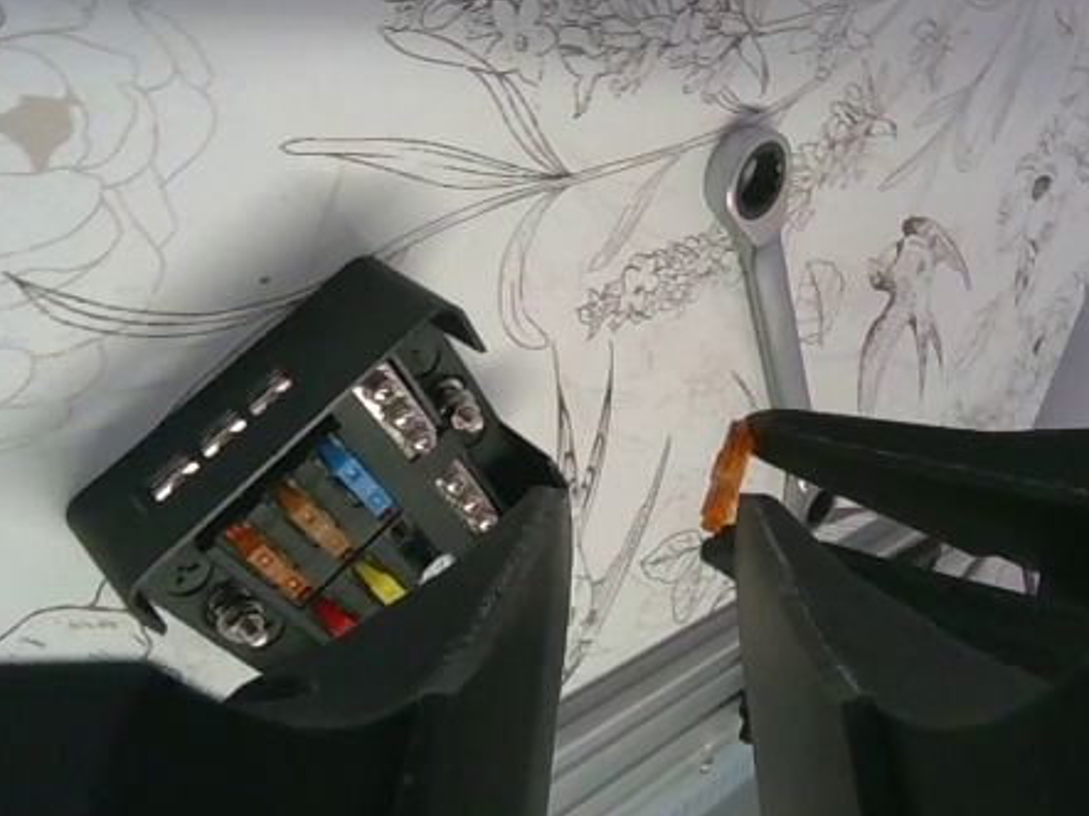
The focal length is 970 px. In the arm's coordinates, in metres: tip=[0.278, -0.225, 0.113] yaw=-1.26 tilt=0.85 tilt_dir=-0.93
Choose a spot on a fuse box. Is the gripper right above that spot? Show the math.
Fuse box: pixel (319, 486)
Where the gripper would land: (269, 275)
Gap right in the image: about -0.011 m, after correcting for the viewing angle (in raw pixels, the point is right of the landing spot)
Gap up in the image: about -0.038 m
Image right, in the arm's axes = (cos(yaw), sin(yaw)) = (cos(-1.26), sin(-1.26)) = (0.306, -0.952)
Image up, in the arm's axes = (-sin(yaw), cos(yaw)) = (0.952, 0.306)
Move = gap right * image right + gap up * image up = -0.011 * (0.306, -0.952) + (-0.038) * (0.952, 0.306) = (-0.040, -0.001) m
Goal = tip + move = (0.278, -0.225) + (-0.040, -0.001) = (0.238, -0.226) m
Distance to move = sqrt((-0.040)^2 + (-0.001)^2) = 0.040 m
Lined up (within 0.02 m)? 0.040 >= 0.02, so no
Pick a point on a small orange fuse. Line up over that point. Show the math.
Small orange fuse: pixel (735, 457)
Where the gripper would land: (269, 275)
Gap right in the image: about 0.026 m
Gap up in the image: about -0.004 m
Image right, in the arm's axes = (cos(yaw), sin(yaw)) = (cos(-1.26), sin(-1.26)) = (0.306, -0.952)
Image up, in the arm's axes = (-sin(yaw), cos(yaw)) = (0.952, 0.306)
Move = gap right * image right + gap up * image up = 0.026 * (0.306, -0.952) + (-0.004) * (0.952, 0.306) = (0.004, -0.026) m
Goal = tip + move = (0.278, -0.225) + (0.004, -0.026) = (0.282, -0.251) m
Distance to move = sqrt(0.004^2 + (-0.026)^2) = 0.026 m
Lined up before the move (within 0.02 m)? 0.026 >= 0.02, so no
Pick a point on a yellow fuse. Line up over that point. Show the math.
Yellow fuse: pixel (373, 575)
Where the gripper would land: (269, 275)
Gap right in the image: about -0.006 m, after correcting for the viewing angle (in raw pixels, the point is right of the landing spot)
Gap up in the image: about -0.070 m
Image right, in the arm's axes = (cos(yaw), sin(yaw)) = (cos(-1.26), sin(-1.26)) = (0.306, -0.952)
Image up, in the arm's axes = (-sin(yaw), cos(yaw)) = (0.952, 0.306)
Move = gap right * image right + gap up * image up = -0.006 * (0.306, -0.952) + (-0.070) * (0.952, 0.306) = (-0.068, -0.016) m
Goal = tip + move = (0.278, -0.225) + (-0.068, -0.016) = (0.210, -0.241) m
Distance to move = sqrt((-0.068)^2 + (-0.016)^2) = 0.070 m
Lined up before the move (within 0.02 m)? 0.070 >= 0.02, so no
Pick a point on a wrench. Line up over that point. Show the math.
Wrench: pixel (750, 161)
Where the gripper would land: (269, 275)
Gap right in the image: about 0.154 m
Gap up in the image: about -0.019 m, after correcting for the viewing angle (in raw pixels, the point is above the landing spot)
Image right, in the arm's axes = (cos(yaw), sin(yaw)) = (cos(-1.26), sin(-1.26)) = (0.306, -0.952)
Image up, in the arm's axes = (-sin(yaw), cos(yaw)) = (0.952, 0.306)
Move = gap right * image right + gap up * image up = 0.154 * (0.306, -0.952) + (-0.019) * (0.952, 0.306) = (0.029, -0.152) m
Goal = tip + move = (0.278, -0.225) + (0.029, -0.152) = (0.307, -0.377) m
Distance to move = sqrt(0.029^2 + (-0.152)^2) = 0.155 m
Lined up before the move (within 0.02 m)? 0.155 >= 0.02, so no
